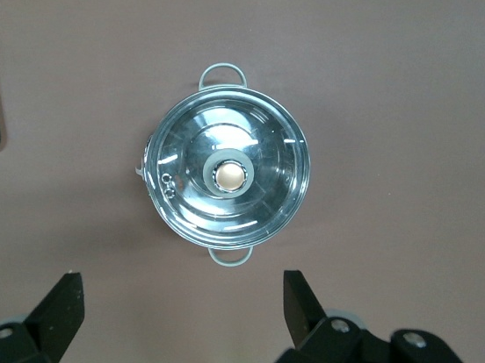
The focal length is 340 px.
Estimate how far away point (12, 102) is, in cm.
61.4
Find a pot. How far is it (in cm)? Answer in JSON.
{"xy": [224, 170], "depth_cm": 44.3}
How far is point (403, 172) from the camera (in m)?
0.635
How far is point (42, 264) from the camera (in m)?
0.646
